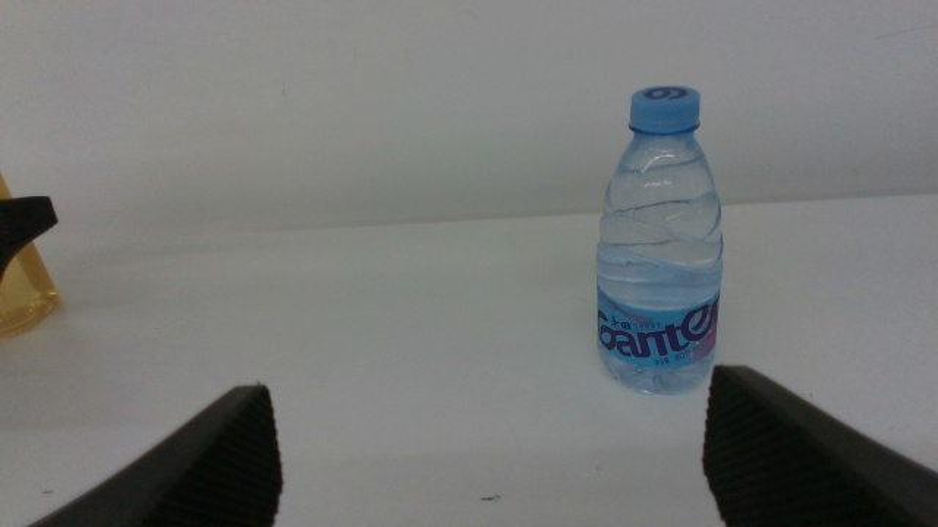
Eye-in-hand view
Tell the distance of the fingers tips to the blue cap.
approximately 23.4 cm
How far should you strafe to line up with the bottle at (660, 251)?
right by 8.9 cm
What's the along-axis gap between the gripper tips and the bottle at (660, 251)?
approximately 21.1 cm
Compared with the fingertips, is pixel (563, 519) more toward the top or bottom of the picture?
bottom
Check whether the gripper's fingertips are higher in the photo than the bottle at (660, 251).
no
